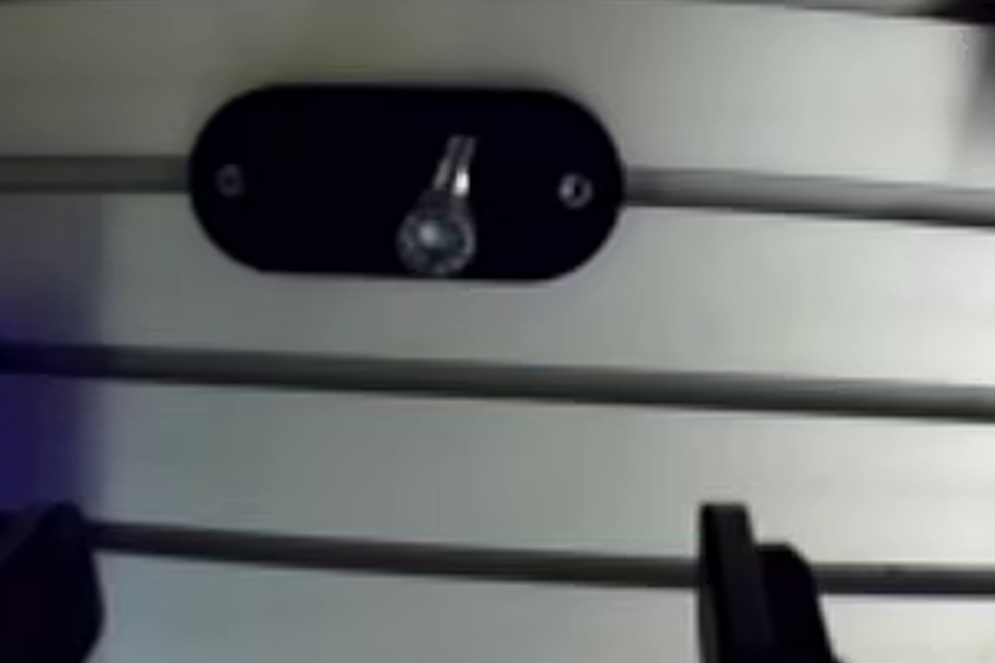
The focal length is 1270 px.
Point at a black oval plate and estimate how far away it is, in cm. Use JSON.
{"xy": [316, 155], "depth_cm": 28.6}
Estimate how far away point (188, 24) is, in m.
0.29
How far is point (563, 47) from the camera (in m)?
0.29
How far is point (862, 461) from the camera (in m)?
0.32
